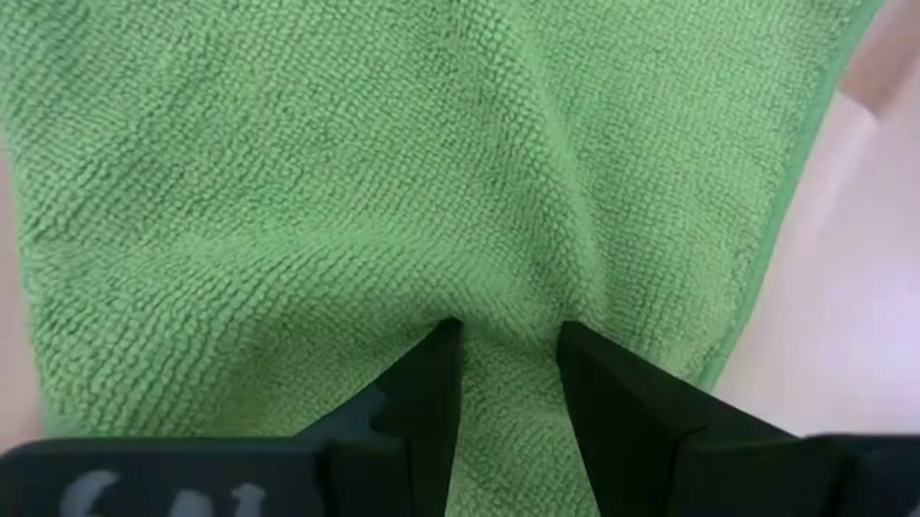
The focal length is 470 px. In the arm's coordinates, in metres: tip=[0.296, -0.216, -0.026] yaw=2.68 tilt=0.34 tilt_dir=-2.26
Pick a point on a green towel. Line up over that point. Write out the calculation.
Green towel: at (506, 287)
Where the gripper would land: (507, 344)
Gap right in the picture: about 0.000 m
Gap up in the picture: about 0.013 m
Picture right, in the arm's axes = (cos(yaw), sin(yaw)) = (cos(2.68), sin(2.68)) = (-0.895, 0.445)
Picture up, in the arm's axes = (-sin(yaw), cos(yaw)) = (-0.445, -0.895)
Move = gap right * picture right + gap up * picture up = 0.000 * (-0.895, 0.445) + 0.013 * (-0.445, -0.895) = (-0.006, -0.012) m
New position = tip + move = (0.296, -0.216) + (-0.006, -0.012) = (0.290, -0.228) m
Distance to move = sqrt((-0.006)^2 + (-0.012)^2) = 0.013 m
Lined up before moving (within 0.02 m)? 0.013 < 0.02, so yes
